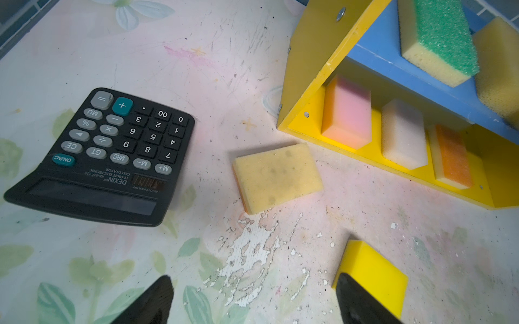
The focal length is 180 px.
Using column numbers that increase to the right, is the column of the tan sponge the smaller number compared with the black calculator?
No
Suppose the black calculator is rotated so it points at the tan sponge. Does it then point left or right in the camera's view?
Right
